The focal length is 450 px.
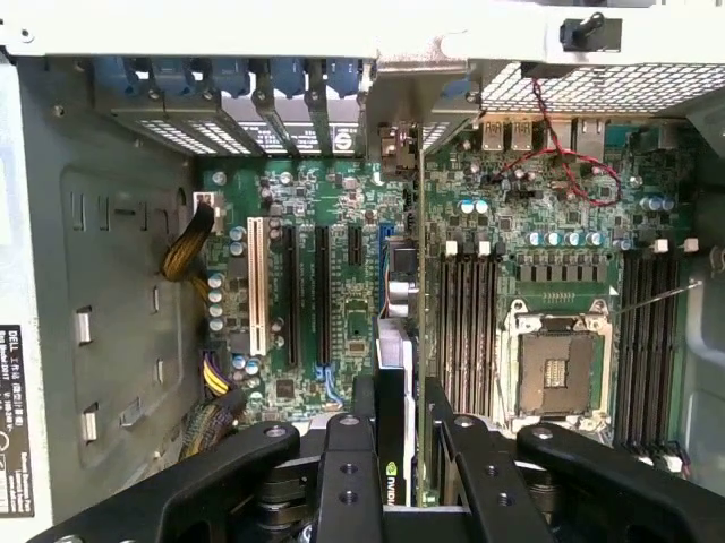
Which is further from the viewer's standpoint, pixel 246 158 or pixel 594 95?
pixel 246 158

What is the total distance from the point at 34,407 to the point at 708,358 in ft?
1.177

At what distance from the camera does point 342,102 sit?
17.3 centimetres

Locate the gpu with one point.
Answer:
[393, 352]

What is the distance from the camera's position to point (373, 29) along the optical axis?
0.430 ft

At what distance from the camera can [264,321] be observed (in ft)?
0.903

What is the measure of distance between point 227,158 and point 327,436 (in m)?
0.220

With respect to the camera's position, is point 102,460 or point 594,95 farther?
point 594,95

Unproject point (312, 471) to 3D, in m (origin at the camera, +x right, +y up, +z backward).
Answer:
(-0.011, -0.045, -0.102)

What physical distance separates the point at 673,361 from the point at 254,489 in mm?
309

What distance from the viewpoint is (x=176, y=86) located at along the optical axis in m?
0.160

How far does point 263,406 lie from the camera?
29.4cm

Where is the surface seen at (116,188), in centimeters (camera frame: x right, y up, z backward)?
(-10.5, 3.8, -18.9)

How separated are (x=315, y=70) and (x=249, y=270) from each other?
13.8 centimetres

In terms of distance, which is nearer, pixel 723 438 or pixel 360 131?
pixel 360 131

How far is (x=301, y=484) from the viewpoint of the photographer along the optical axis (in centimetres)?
10.0

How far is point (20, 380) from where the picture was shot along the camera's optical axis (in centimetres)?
14.0

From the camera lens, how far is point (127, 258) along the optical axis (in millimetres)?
199
